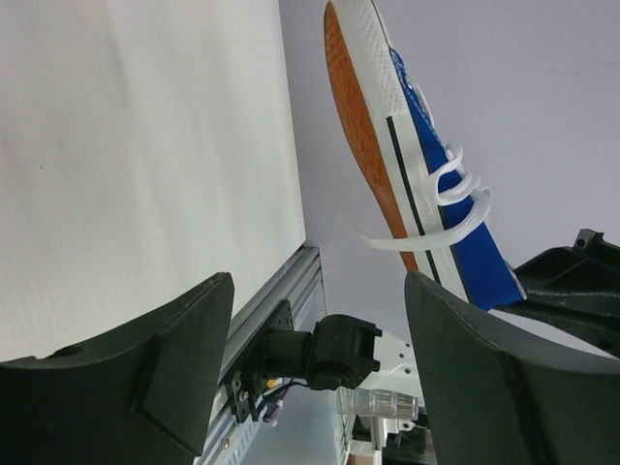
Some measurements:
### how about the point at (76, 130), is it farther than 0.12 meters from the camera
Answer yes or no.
Yes

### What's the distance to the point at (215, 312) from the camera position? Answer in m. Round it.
0.13

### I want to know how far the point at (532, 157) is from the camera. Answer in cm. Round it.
63

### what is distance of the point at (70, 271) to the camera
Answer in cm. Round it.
25

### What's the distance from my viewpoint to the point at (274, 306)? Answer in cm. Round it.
57

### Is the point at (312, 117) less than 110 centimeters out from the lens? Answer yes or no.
Yes

